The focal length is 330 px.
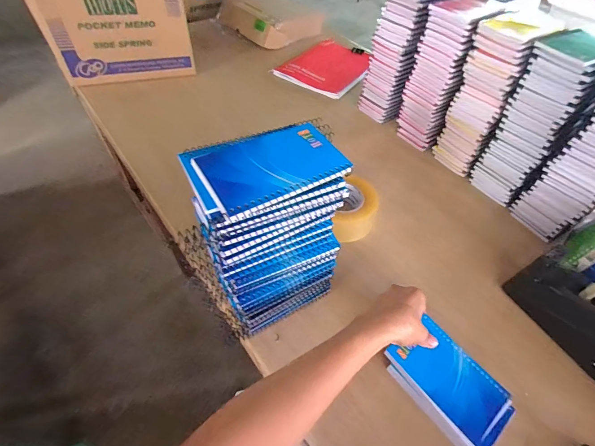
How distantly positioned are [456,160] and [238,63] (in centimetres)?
72.2

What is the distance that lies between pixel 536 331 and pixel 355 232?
309 mm

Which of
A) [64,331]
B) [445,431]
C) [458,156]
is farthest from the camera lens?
[64,331]

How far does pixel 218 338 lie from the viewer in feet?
4.576

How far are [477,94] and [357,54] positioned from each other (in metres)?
0.591

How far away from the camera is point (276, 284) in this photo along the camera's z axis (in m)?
0.398

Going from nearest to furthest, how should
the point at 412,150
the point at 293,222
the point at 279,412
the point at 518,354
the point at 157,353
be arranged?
the point at 279,412 → the point at 293,222 → the point at 518,354 → the point at 412,150 → the point at 157,353

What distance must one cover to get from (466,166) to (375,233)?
279 mm

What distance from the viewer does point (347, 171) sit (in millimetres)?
314

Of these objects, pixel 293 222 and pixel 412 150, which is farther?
pixel 412 150

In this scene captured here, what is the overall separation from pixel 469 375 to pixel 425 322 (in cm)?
7.7

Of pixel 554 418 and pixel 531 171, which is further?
pixel 531 171

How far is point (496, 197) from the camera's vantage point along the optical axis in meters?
0.657

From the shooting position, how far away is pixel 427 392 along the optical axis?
1.283 feet

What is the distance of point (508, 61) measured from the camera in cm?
52.9

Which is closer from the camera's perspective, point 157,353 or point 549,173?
point 549,173

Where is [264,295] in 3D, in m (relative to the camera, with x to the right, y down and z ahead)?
(-0.037, 0.085, 0.398)

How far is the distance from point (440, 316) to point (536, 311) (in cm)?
14.3

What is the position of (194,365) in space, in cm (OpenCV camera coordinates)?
(-40.1, 56.3, 136.1)

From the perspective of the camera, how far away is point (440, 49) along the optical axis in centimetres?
61.4

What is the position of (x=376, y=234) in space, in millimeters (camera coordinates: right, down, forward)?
(146, 21, 598)

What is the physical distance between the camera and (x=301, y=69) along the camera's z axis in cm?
99.0

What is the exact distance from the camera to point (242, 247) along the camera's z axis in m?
0.323
